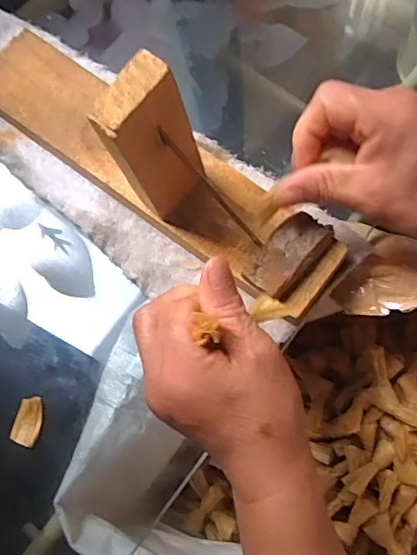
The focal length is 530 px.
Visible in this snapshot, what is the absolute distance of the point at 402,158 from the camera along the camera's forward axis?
277 millimetres

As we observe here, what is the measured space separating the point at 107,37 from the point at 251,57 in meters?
0.109

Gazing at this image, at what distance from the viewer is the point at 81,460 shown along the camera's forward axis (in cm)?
38.4

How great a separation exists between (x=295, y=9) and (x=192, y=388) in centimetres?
31.3

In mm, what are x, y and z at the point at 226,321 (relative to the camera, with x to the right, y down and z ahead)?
(10, 22, 266)

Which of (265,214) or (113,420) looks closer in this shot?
(265,214)

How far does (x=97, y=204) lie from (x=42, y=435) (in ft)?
0.516

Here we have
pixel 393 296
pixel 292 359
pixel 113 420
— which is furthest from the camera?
pixel 292 359

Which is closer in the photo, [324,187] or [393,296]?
[324,187]

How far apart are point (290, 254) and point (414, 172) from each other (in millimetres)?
85

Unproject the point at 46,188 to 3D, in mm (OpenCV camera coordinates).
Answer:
(-110, -59, 388)

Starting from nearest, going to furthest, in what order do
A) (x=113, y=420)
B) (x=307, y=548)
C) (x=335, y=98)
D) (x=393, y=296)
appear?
(x=307, y=548), (x=335, y=98), (x=393, y=296), (x=113, y=420)

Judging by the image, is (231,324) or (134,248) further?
(134,248)

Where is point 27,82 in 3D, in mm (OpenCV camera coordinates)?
(-121, -130, 394)

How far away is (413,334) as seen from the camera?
45.5 cm

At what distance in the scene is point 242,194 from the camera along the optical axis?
0.351m

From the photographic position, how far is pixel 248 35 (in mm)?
420

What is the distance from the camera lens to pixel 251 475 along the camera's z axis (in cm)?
25.2

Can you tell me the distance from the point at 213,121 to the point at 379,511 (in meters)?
0.333

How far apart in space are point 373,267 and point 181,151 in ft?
0.487

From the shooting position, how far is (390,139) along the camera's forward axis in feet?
0.909

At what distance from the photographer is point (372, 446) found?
417 mm

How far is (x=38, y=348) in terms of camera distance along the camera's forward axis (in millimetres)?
356
